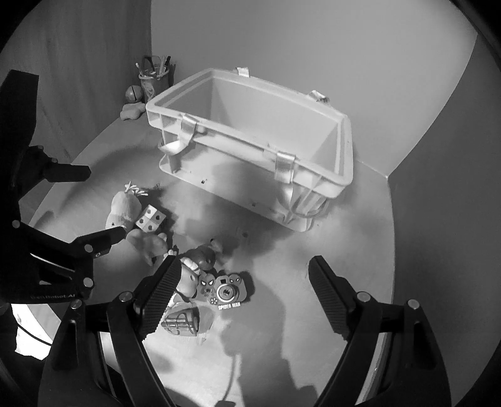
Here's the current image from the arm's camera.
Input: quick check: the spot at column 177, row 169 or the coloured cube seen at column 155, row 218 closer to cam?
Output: Going with the coloured cube seen at column 155, row 218.
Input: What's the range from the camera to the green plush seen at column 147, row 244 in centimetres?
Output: I'd say 23 cm.
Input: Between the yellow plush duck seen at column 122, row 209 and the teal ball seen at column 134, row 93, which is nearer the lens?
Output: The nearer one is the yellow plush duck.
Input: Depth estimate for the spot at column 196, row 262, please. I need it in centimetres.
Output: Roughly 24 cm from the viewpoint.
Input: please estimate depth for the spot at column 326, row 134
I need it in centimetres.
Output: The depth is 34 cm.
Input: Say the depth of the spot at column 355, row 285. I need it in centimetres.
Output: Depth: 28 cm.
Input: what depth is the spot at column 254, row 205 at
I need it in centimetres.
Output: 33 cm, roughly.
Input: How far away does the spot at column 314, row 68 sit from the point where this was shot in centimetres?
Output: 34 cm or so.
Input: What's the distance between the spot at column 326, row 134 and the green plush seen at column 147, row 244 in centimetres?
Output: Somewhere around 37 cm.
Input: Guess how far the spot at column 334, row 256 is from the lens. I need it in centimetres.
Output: Its depth is about 31 cm.
